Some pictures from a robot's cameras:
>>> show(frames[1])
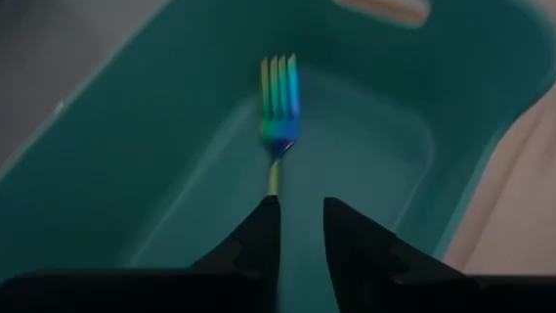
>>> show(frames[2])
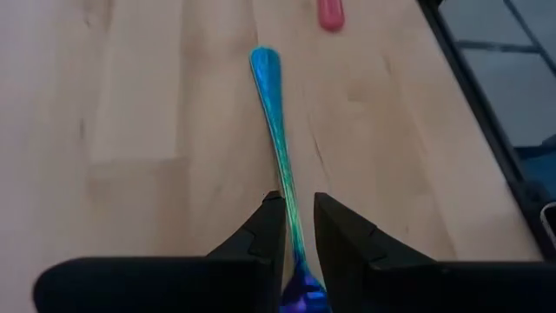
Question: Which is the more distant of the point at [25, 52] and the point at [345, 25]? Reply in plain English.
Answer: That would be the point at [345, 25].

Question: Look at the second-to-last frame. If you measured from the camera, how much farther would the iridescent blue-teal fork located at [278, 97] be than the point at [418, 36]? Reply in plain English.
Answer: My estimate is 3.7 centimetres.

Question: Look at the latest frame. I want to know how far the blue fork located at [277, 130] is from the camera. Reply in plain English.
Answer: I'd estimate 16.0 centimetres.

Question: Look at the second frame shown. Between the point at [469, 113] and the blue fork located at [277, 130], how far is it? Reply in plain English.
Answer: Close to 14.6 centimetres.

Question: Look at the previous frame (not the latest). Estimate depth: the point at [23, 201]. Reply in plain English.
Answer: It's 12.0 centimetres away.

